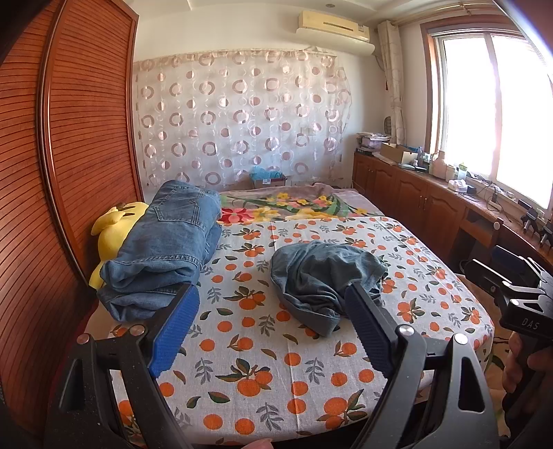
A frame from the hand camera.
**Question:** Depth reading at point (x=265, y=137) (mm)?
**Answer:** 2045

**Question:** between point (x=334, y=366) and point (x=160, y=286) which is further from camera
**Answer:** point (x=160, y=286)

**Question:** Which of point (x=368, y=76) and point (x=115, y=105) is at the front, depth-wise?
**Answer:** point (x=115, y=105)

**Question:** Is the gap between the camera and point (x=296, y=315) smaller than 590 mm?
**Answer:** Yep

